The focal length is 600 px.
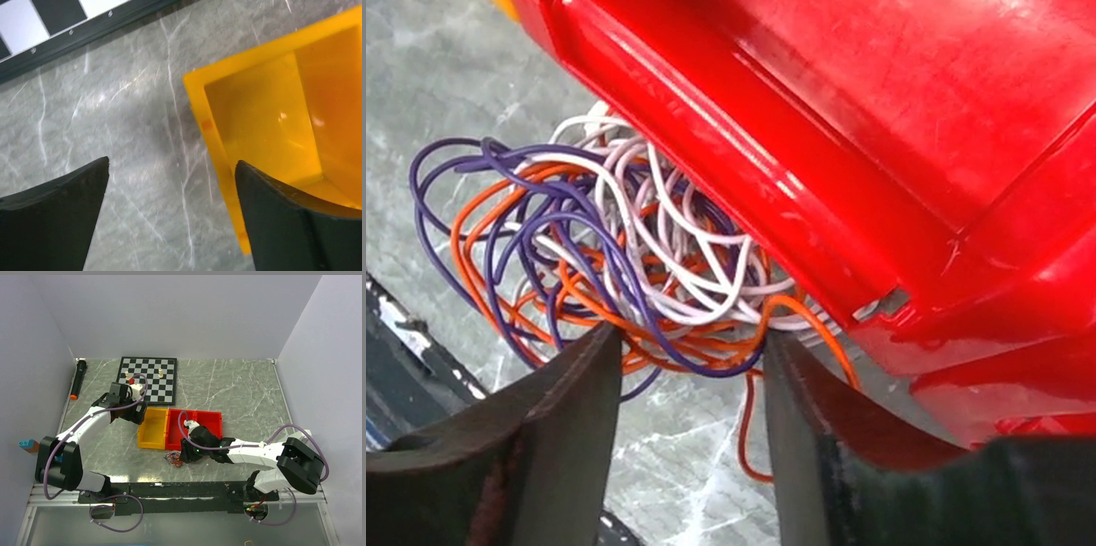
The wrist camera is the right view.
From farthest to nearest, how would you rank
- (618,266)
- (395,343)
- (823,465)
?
1. (395,343)
2. (618,266)
3. (823,465)

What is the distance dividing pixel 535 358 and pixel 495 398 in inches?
3.64

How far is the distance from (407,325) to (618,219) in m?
0.127

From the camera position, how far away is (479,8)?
18.5 cm

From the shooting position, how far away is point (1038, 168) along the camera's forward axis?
5.20 inches

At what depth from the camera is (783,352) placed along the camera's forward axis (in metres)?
0.120

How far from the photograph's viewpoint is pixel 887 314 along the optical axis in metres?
0.110

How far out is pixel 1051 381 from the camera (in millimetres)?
79

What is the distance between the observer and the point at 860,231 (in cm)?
11.1

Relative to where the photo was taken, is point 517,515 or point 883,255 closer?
point 517,515

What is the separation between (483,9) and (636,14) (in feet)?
0.295

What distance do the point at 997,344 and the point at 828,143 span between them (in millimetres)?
71

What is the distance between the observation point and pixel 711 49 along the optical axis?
13.7cm

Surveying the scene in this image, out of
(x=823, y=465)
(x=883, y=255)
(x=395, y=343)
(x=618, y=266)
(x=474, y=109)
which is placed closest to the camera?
(x=823, y=465)

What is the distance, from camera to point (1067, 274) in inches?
2.64

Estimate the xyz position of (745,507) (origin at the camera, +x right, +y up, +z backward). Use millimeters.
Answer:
(4, -74, -188)

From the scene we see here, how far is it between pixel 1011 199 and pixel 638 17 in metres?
0.091

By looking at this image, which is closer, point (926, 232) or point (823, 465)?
point (823, 465)

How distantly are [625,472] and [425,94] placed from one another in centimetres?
14.8

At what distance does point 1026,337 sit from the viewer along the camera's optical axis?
0.077 metres

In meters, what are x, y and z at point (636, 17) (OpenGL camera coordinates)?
(-0.020, 0.053, -0.121)

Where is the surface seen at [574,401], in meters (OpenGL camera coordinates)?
(-0.026, -0.021, -0.098)
